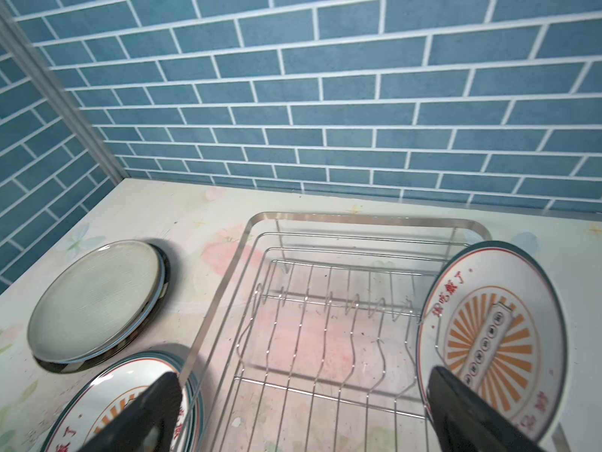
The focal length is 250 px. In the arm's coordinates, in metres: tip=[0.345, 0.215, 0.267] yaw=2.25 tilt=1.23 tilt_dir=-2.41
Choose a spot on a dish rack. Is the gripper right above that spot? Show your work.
Dish rack: pixel (303, 363)
Going straight down, the gripper lands: below the picture
Error right in the picture ≈ -0.035 m
Error up in the picture ≈ 0.094 m
Picture right, in the arm's axes = (cos(yaw), sin(yaw)) = (cos(2.25), sin(2.25)) = (-0.628, 0.778)
Picture up, in the arm's axes = (-sin(yaw), cos(yaw)) = (-0.778, -0.628)
Move = error right × picture right + error up × picture up = -0.035 × (-0.628, 0.778) + 0.094 × (-0.778, -0.628) = (-0.051, -0.086) m
Target = tip + move = (0.345, 0.215) + (-0.051, -0.086) = (0.294, 0.129) m
Distance to move = √((-0.051)² + (-0.086)²) = 0.100 m
Lined up (within 0.02 m)? 0.100 ≥ 0.02, so no
